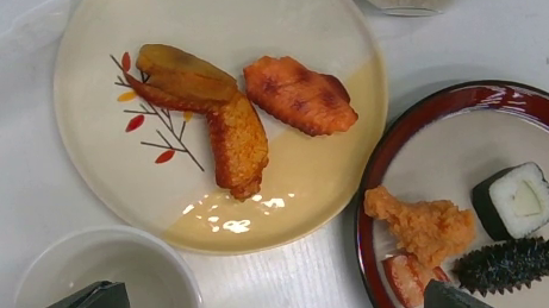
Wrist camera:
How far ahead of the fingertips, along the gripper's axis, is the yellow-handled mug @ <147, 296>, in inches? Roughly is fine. About 2 in along the axis.
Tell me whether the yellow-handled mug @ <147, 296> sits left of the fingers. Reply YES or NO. YES
